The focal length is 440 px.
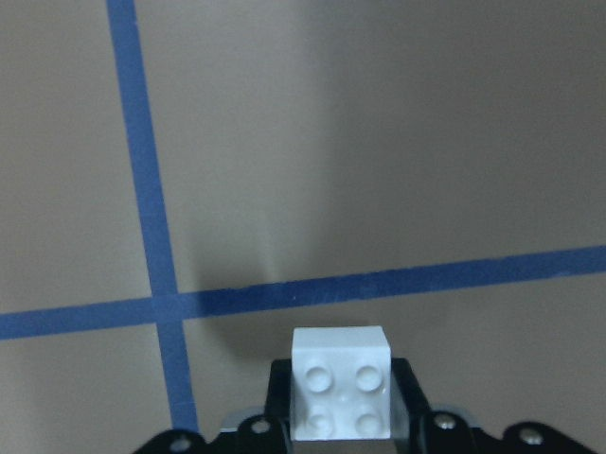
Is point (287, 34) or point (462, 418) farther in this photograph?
point (287, 34)

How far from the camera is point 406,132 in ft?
0.50

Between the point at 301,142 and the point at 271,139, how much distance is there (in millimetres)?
11

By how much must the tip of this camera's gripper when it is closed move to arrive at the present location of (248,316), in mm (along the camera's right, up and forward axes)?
(-33, 25, 1)

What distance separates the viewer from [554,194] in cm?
15.5

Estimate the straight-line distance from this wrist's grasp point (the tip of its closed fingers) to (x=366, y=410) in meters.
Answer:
0.02

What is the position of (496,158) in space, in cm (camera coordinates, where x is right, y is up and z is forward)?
(6.7, 2.5, 15.4)

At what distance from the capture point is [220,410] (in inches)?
4.82

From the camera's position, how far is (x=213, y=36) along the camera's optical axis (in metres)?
0.15

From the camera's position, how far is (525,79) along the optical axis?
0.15 m

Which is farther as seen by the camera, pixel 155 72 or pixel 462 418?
pixel 155 72

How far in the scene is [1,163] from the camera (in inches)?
6.16

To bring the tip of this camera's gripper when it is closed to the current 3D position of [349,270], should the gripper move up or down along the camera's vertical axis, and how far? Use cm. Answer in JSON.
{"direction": "up", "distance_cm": 4.2}

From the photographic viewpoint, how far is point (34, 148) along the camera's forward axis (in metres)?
0.16

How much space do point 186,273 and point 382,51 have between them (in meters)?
0.10

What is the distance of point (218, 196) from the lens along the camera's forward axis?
0.514 feet

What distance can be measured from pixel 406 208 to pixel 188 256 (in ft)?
0.26

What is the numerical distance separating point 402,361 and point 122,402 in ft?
0.35

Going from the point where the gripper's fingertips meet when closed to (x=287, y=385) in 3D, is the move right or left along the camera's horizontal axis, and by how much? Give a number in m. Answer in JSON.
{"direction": "left", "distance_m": 0.018}

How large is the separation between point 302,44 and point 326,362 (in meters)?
0.11

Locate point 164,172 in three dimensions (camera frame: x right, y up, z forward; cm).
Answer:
(-5.0, 2.0, 15.6)

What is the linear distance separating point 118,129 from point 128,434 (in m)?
0.12

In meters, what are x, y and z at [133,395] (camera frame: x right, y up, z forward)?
(-0.065, -0.063, 0.166)

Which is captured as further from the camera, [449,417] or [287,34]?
[287,34]

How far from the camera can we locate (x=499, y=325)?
0.528ft
